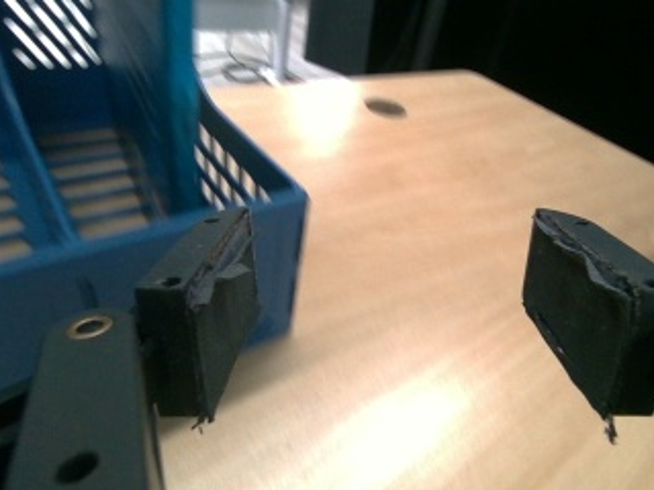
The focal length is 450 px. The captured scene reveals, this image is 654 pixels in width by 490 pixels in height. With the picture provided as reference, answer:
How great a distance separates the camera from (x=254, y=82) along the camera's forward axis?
2118 millimetres

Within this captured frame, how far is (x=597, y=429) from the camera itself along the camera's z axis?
21.6 centimetres

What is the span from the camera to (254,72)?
7.239 ft

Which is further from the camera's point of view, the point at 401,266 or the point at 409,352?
the point at 401,266

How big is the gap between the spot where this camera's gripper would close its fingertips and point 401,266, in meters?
0.19

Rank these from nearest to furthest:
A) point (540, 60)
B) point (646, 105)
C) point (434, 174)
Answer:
point (434, 174) < point (646, 105) < point (540, 60)

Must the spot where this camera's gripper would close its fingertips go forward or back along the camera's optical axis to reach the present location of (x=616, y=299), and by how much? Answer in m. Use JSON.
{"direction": "back", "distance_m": 0.040}

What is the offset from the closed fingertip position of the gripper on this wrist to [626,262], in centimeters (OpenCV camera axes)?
(3.4, 0.1, -3.6)

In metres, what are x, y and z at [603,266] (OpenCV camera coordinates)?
(0.050, 0.004, 0.075)

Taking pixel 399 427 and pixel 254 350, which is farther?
pixel 254 350

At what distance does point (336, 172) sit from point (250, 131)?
9.5 centimetres

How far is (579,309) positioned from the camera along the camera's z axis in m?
0.08

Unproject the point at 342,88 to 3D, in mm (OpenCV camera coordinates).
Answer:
(19, -187, 531)

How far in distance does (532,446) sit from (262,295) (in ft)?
0.48

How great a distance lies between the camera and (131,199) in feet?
1.00

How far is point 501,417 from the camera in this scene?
0.705ft

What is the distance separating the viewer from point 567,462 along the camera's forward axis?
20.0cm

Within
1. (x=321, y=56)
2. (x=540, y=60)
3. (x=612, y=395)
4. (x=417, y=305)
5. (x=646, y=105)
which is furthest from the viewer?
(x=321, y=56)

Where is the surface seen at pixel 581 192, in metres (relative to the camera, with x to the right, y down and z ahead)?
(0.251, -0.051, 0.417)

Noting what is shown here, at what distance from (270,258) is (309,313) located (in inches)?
2.64

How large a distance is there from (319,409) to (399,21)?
5.911 ft

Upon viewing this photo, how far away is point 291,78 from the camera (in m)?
2.19

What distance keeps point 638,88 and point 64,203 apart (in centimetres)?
132.0

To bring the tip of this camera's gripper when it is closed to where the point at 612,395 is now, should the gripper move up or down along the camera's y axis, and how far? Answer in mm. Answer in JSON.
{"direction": "down", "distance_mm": 24}

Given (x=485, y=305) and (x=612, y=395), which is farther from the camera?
(x=485, y=305)

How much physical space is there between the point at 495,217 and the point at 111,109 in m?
0.32

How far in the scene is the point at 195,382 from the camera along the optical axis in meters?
0.08
